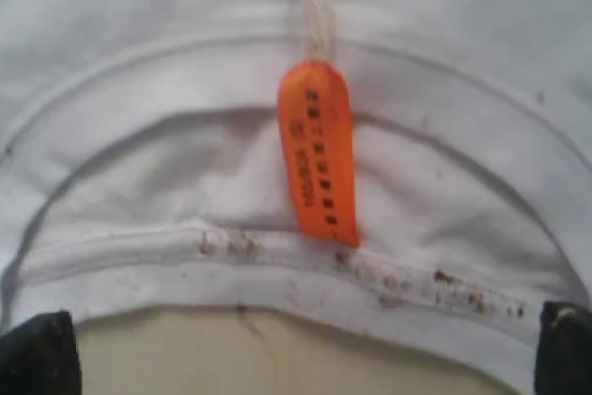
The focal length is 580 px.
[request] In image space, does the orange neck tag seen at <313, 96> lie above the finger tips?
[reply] Yes.
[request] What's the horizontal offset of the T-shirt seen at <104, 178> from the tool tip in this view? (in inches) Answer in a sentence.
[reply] For the fingers to line up with the T-shirt seen at <104, 178>, the hand should shift 2.2 in to the left.
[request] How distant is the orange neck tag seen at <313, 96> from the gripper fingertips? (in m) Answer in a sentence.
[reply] The orange neck tag seen at <313, 96> sits 0.056 m from the gripper's fingertips.
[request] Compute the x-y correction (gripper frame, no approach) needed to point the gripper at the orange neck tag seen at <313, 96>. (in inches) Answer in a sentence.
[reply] To line the gripper up with the orange neck tag seen at <313, 96> in its own frame, it should move 0.1 in to the right and 1.8 in up.
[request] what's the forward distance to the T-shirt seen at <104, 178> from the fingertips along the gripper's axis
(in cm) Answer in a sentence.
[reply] The along-axis distance from the fingertips to the T-shirt seen at <104, 178> works out to 5.5 cm.
